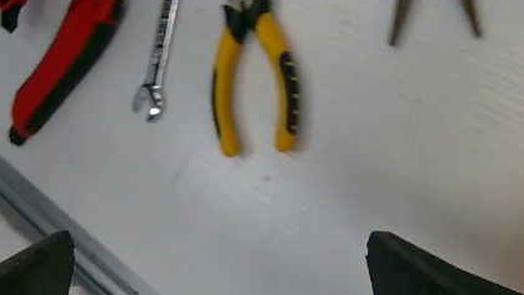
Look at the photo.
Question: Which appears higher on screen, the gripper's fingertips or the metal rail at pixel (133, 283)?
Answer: The gripper's fingertips.

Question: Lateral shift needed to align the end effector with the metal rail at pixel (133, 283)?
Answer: Left by 6.4 cm.

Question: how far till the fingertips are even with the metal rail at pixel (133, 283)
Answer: 9.5 cm.

